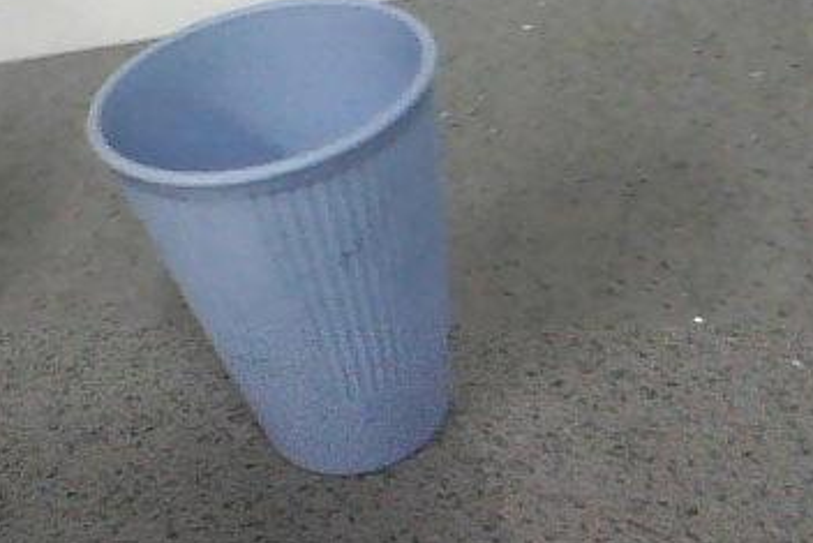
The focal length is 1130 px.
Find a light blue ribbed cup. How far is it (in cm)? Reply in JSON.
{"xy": [266, 137], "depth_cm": 30.8}
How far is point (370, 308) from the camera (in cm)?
26.9
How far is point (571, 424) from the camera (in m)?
0.32
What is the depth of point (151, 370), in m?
0.37
